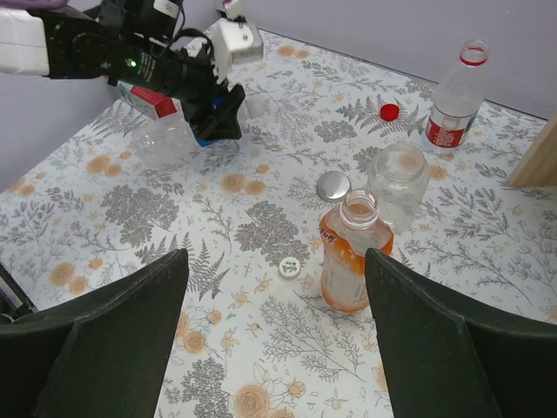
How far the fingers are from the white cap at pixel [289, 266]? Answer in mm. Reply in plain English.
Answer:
The gap between the jaw tips and the white cap at pixel [289, 266] is about 324 millimetres.
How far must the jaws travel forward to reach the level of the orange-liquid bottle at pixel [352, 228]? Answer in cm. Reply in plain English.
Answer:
The approach depth from the fingertips to the orange-liquid bottle at pixel [352, 228] is about 8.3 centimetres.
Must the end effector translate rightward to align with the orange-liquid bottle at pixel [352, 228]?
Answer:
yes
